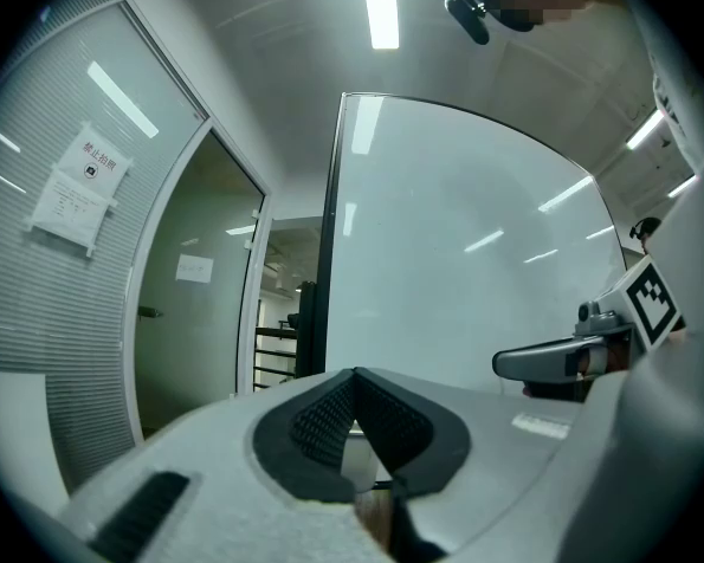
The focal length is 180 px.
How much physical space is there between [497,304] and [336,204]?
0.315 metres

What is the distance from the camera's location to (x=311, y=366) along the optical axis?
0.222m

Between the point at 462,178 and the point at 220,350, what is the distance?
70.09 inches

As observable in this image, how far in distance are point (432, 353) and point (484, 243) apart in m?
0.209

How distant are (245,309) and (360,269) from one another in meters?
1.506

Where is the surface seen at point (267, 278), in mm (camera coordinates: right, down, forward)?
(-1209, -46, 2416)

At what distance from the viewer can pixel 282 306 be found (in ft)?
7.812

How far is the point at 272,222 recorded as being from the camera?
69.52 inches

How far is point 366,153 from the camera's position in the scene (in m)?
0.313

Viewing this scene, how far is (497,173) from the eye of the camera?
0.308 meters

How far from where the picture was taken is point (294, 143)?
1586 millimetres

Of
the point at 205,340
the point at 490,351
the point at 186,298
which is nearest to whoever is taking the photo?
the point at 490,351

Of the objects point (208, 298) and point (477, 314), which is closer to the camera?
point (477, 314)

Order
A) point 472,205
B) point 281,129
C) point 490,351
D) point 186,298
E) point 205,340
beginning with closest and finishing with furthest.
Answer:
point 490,351 < point 472,205 < point 186,298 < point 205,340 < point 281,129

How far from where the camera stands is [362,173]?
0.300 meters

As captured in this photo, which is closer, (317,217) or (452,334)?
(452,334)

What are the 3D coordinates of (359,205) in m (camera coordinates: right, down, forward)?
(0.012, -0.127, 0.284)

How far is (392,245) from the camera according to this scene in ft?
0.882

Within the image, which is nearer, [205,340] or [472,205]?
[472,205]

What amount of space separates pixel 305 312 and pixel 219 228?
145.9 cm

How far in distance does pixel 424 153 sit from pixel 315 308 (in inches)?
14.73

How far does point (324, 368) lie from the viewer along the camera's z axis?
228 millimetres

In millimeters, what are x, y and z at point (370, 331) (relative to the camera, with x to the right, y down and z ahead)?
(26, 70, 241)
